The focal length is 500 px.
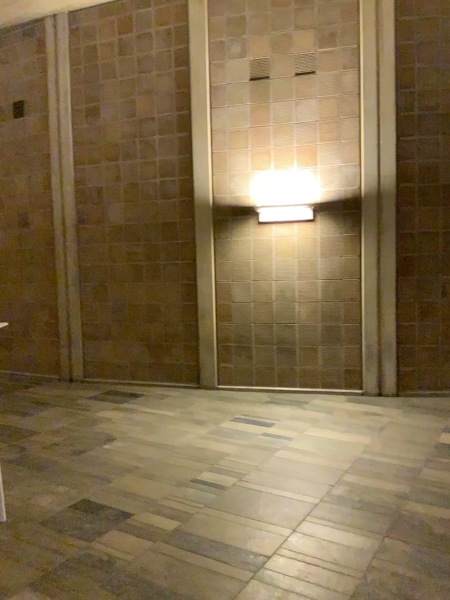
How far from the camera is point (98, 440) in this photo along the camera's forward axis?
166 inches

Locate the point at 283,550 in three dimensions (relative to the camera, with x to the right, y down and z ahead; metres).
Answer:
(0.30, 1.32, 2.55)

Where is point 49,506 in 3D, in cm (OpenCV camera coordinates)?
(-108, 132, 309)

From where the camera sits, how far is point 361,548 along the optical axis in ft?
8.39

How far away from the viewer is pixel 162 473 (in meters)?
3.55

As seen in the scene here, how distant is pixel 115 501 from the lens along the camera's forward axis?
10.3 ft

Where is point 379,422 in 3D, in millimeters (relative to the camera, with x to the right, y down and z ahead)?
(1409, 1163, 4508)

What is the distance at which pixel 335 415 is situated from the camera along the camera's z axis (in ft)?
15.6

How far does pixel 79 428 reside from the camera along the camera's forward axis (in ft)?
14.8

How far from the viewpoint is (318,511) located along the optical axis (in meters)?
2.96

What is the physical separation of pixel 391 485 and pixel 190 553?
4.83ft

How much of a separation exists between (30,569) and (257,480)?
153 cm

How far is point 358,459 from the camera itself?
12.2ft

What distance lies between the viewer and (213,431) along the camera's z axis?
4445mm
